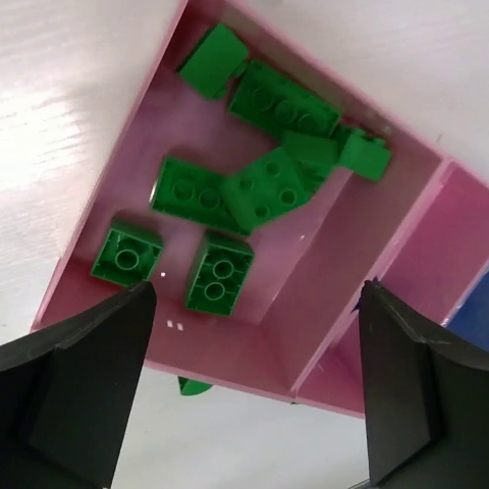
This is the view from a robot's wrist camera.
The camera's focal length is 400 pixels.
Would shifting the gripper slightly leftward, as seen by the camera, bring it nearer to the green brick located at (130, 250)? yes
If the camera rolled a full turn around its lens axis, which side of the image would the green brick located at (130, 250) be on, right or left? left
